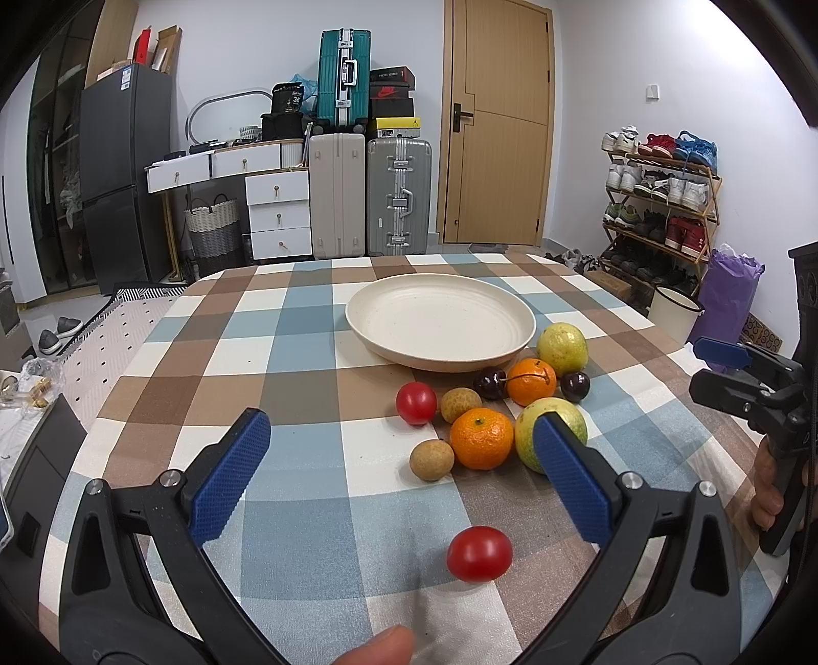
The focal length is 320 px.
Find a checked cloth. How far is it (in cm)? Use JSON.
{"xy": [331, 550], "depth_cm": 15.6}
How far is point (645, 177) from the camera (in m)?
1.298
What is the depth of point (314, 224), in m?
1.816
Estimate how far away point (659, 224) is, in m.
1.320
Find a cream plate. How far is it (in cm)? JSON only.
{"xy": [422, 322], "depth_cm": 40.3}
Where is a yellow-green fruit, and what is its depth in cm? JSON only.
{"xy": [561, 345], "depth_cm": 29.0}
